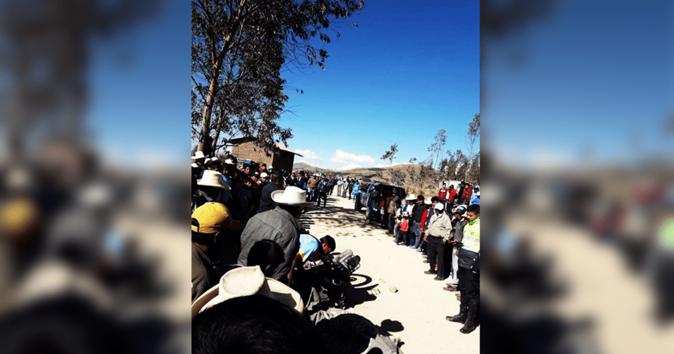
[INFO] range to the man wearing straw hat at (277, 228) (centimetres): 368
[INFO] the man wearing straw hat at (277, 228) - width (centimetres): 51
